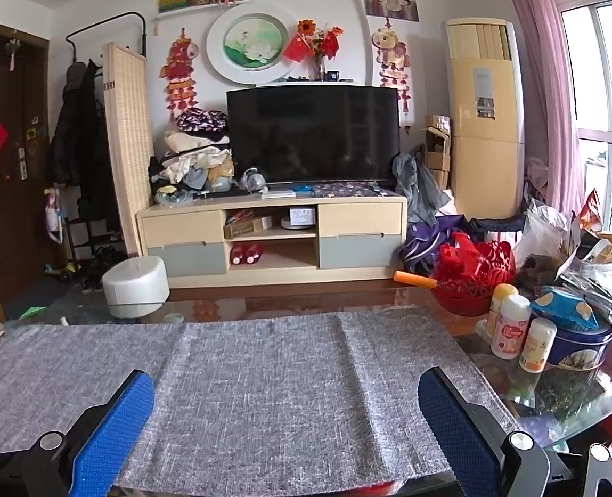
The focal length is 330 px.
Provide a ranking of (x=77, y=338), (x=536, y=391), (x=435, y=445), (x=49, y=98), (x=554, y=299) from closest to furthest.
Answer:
(x=435, y=445)
(x=536, y=391)
(x=554, y=299)
(x=77, y=338)
(x=49, y=98)

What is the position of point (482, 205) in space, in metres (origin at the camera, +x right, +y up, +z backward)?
(1.070, 0.279, -1.781)

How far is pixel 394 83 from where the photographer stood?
2003 millimetres

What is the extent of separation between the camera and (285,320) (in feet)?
2.079

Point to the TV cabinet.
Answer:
[273, 241]

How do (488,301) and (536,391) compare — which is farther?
(488,301)

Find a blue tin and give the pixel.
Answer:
(574, 339)

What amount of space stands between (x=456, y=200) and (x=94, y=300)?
2251 mm

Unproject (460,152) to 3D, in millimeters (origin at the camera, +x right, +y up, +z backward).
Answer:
(960, 611, -1822)

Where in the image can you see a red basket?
[475,273]

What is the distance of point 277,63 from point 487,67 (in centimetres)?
132.8

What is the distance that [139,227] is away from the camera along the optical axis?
164.7 cm

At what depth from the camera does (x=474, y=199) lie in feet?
5.928

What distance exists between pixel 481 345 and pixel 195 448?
494 mm

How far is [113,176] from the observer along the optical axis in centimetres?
149.5

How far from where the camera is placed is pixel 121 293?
127.7 cm

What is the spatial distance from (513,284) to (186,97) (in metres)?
2.135

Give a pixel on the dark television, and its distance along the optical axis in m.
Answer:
[313, 137], 1.970 m

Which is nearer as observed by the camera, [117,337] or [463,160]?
[117,337]

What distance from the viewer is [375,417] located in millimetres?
374

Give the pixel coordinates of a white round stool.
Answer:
(135,286)

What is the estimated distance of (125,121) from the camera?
59.32 inches
